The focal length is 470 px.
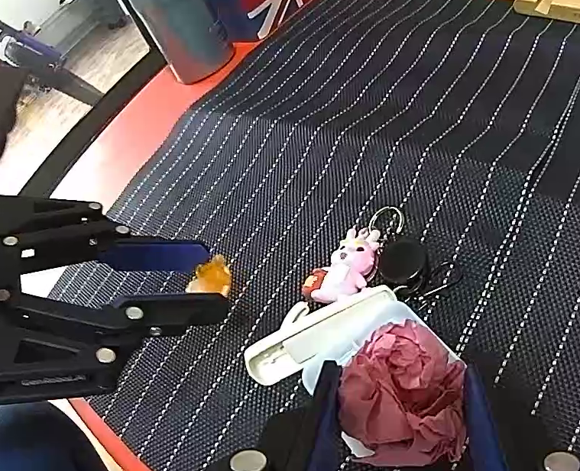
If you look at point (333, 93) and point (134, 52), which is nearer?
point (333, 93)

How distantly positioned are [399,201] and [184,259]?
119mm

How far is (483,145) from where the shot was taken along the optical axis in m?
0.245

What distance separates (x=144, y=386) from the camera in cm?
25.0

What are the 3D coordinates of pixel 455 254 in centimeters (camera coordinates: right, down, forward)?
(7.9, 0.9, 21.5)

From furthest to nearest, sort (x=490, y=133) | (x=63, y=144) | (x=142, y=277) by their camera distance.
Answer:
(x=63, y=144), (x=142, y=277), (x=490, y=133)

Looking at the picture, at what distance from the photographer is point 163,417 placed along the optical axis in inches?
9.17

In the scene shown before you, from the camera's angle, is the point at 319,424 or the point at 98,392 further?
the point at 98,392

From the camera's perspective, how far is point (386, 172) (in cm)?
26.2

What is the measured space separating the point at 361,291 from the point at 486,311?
0.059 m

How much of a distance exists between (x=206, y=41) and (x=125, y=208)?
0.587 ft

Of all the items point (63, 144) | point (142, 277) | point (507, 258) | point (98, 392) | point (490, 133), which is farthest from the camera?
point (63, 144)

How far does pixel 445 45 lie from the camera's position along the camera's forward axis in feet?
1.061

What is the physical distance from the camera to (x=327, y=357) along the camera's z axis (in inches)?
8.03

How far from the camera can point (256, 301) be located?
0.253 meters

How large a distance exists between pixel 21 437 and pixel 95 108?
1.387 metres

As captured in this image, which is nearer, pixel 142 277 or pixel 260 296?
pixel 260 296

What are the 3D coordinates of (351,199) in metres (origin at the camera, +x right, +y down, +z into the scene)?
(0.035, -0.020, 0.265)

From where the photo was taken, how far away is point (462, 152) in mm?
244

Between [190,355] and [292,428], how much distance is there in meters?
0.169

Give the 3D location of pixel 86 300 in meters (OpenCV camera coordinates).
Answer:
(-0.151, 0.044, 0.320)

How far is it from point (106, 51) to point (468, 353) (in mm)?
2543

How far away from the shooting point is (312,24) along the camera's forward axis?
16.76 inches
